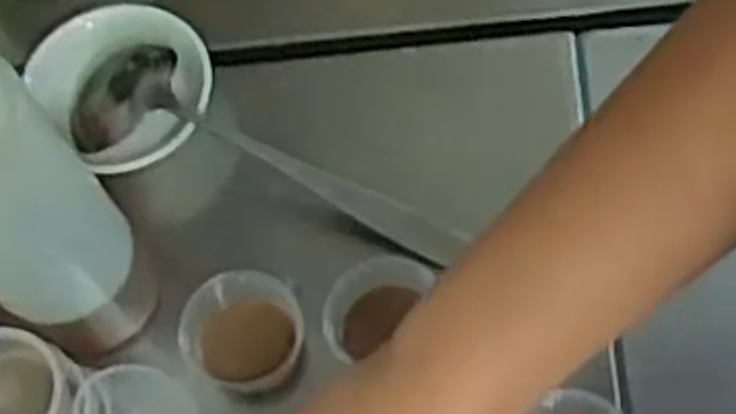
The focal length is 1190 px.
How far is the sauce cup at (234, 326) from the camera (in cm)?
51.4
